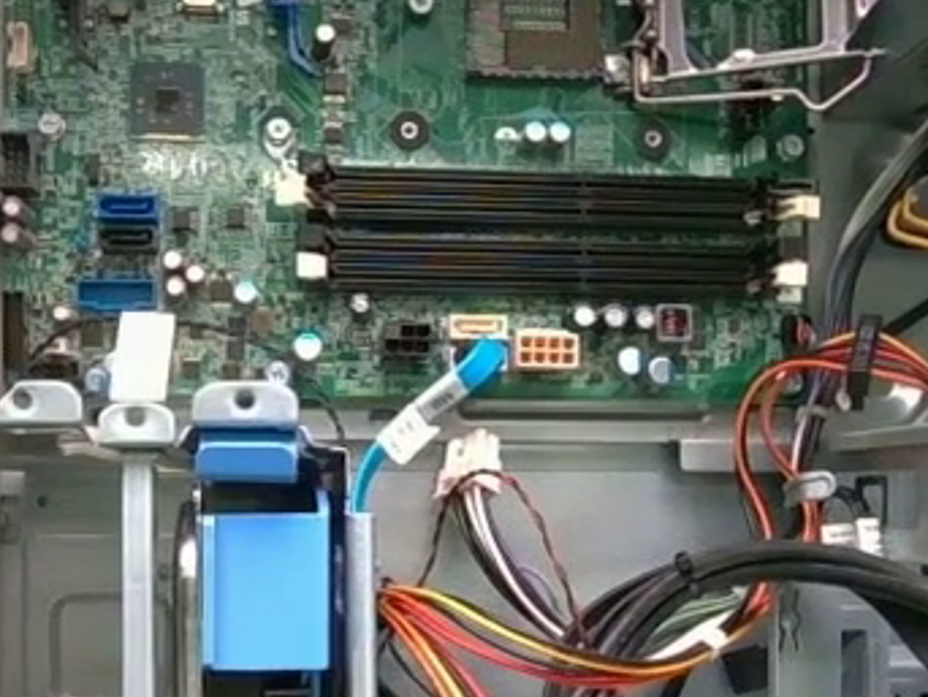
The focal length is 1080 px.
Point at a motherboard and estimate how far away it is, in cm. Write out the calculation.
Position in the image: (324, 117)
Opposite edges: (1, 124), (804, 124)
Apparent size = 804 - 1 = 803 px
Physical size: about 24.1 cm
Depth = focal length * physical size / apparent size = 1080 * 24.1 / 803 = 32.4 cm
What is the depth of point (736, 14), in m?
0.325
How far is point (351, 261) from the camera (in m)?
0.313
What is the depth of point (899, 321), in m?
0.341
